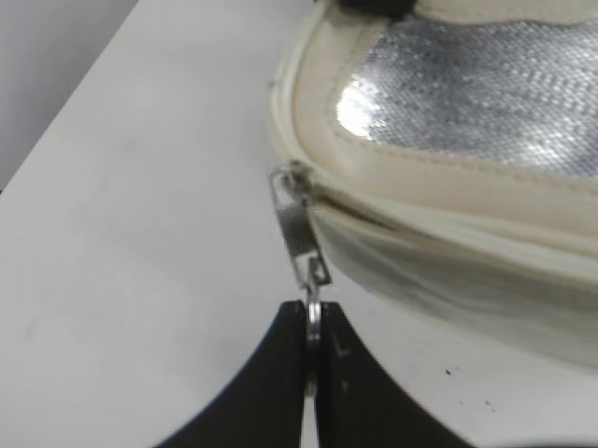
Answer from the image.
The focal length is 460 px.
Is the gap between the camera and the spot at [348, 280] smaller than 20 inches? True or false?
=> True
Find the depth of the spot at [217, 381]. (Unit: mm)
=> 235 millimetres
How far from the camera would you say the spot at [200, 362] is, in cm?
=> 23.9 centimetres
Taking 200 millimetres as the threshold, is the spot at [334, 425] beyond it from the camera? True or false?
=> False
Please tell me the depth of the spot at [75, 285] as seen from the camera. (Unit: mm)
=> 280 millimetres
